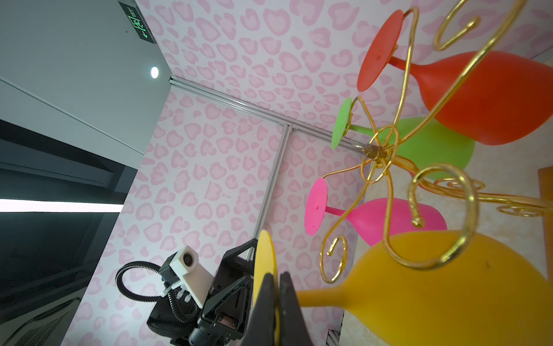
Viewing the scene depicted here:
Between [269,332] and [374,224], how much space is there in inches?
9.27

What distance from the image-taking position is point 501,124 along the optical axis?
19.8cm

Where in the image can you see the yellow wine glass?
(448,290)

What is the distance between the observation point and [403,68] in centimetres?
21.2

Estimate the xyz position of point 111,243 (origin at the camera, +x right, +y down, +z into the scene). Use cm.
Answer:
(-63.5, 25.0, 74.9)

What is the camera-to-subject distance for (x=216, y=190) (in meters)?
0.827

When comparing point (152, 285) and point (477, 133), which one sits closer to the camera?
point (477, 133)

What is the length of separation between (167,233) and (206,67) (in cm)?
63.0

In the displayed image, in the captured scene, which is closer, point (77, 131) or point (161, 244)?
point (161, 244)

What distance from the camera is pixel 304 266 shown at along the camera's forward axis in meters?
0.810

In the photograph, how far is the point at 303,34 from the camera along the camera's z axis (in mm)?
501

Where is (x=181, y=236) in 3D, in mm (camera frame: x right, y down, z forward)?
(-376, 235, 782)

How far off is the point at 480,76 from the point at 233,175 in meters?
0.763

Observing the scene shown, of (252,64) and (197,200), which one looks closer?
(252,64)

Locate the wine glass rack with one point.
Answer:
(379,153)

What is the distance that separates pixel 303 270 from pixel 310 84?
676mm

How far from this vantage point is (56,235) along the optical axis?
7.704 ft

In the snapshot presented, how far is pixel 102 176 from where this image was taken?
8.424ft

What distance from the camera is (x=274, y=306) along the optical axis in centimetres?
7.3
